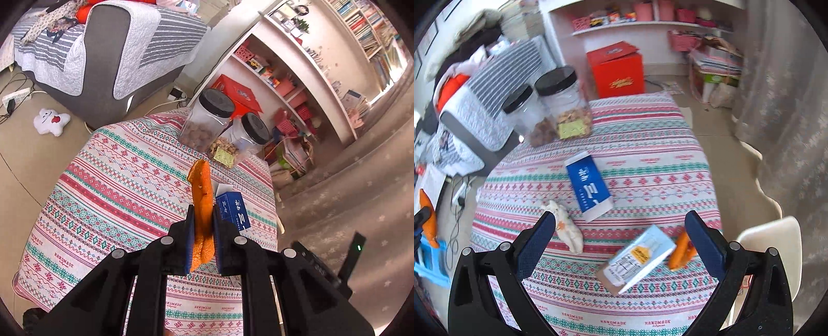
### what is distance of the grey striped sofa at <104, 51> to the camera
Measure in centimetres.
27.4

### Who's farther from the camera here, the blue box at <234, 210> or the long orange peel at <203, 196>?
blue box

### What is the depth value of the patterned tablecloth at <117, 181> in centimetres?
28.5

